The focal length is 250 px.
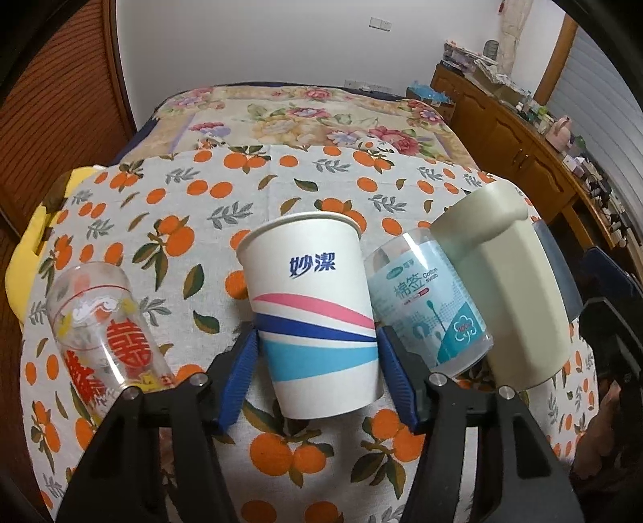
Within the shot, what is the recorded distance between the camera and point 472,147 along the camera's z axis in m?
1.325

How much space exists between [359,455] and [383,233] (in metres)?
0.166

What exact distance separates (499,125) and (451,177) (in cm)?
144.5

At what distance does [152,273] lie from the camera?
0.150m

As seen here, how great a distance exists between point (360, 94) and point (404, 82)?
1.018 m

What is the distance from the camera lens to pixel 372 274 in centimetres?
12.5

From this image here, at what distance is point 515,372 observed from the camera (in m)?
0.110

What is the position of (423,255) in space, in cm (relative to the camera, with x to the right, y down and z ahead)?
(5.5, -0.6, 12.2)

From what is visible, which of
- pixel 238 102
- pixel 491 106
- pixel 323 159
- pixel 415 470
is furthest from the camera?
pixel 491 106

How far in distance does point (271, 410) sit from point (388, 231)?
0.526 feet

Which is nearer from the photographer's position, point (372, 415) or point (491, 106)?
point (372, 415)

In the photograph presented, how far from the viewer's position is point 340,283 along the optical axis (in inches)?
3.96

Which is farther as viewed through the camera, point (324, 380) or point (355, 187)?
point (355, 187)

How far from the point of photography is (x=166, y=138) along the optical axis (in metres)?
0.598

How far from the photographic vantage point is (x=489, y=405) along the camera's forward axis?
60mm

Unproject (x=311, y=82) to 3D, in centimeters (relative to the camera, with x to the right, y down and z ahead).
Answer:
(-6.9, -145.2, 154.1)

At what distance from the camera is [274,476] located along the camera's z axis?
0.101m

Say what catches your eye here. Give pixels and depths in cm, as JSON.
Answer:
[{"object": "cream mug", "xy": [506, 290], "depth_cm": 11.4}, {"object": "cotton-swab tub", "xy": [430, 306], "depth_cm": 11.0}, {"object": "white paper cup", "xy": [313, 314], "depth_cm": 9.4}]
